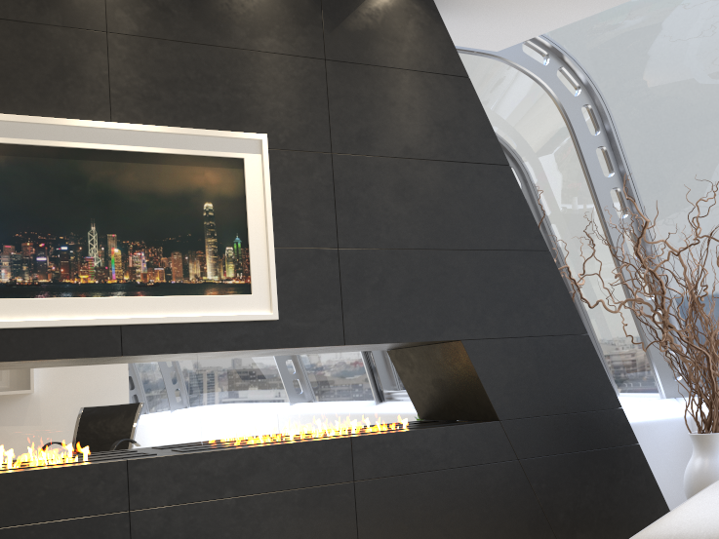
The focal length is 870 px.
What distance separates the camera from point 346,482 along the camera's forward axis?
12.2 ft

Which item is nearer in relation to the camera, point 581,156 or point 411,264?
point 411,264

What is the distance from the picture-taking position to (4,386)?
351 centimetres

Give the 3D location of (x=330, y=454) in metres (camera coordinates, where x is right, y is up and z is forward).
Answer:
(-0.13, -0.80, 3.71)

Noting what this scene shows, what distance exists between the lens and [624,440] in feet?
14.7

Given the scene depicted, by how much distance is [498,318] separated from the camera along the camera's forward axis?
4216mm

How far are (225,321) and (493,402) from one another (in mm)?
1388

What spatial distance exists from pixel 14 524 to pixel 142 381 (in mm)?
843

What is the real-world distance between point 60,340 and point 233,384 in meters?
0.90

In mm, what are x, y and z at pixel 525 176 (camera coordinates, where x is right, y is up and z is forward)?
(1075, 599, 5617)

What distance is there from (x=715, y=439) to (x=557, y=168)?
6.65 feet

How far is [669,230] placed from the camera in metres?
5.86

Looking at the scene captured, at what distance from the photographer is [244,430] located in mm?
3748

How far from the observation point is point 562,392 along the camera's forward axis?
171 inches

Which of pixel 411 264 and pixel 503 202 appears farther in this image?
pixel 503 202

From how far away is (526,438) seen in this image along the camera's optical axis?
165 inches

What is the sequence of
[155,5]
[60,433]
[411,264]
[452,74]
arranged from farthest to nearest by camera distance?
[452,74]
[411,264]
[155,5]
[60,433]

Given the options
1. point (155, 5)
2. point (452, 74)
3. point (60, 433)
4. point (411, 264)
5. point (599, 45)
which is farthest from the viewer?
point (599, 45)

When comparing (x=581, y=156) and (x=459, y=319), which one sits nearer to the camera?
(x=459, y=319)

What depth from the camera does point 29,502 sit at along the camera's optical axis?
3.15 metres

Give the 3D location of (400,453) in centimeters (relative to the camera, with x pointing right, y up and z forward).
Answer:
(18, -83, 386)

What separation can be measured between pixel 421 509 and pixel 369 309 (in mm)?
938

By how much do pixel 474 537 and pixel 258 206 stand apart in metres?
1.82
